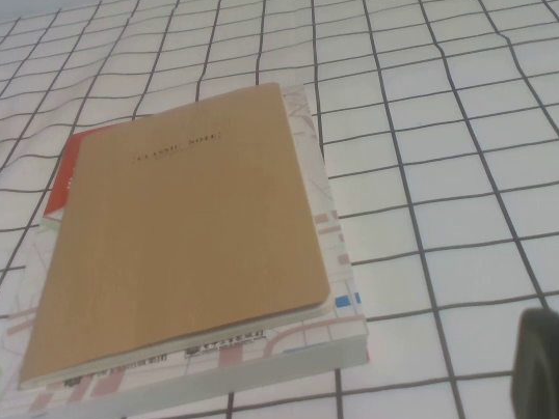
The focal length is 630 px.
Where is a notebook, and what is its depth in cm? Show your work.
Location: (188, 244)
Edges: (52, 260), (306, 196)
Span in the image = sqrt((306 - 52)^2 + (260 - 196)^2) = 262 px
True span: about 13.9 cm
Distance from the camera = focal length * true span / span in the image = 630 * 13.9 / 262 = 33.4 cm
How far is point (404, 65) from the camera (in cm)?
47.1
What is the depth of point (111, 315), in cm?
29.4
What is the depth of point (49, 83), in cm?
56.8
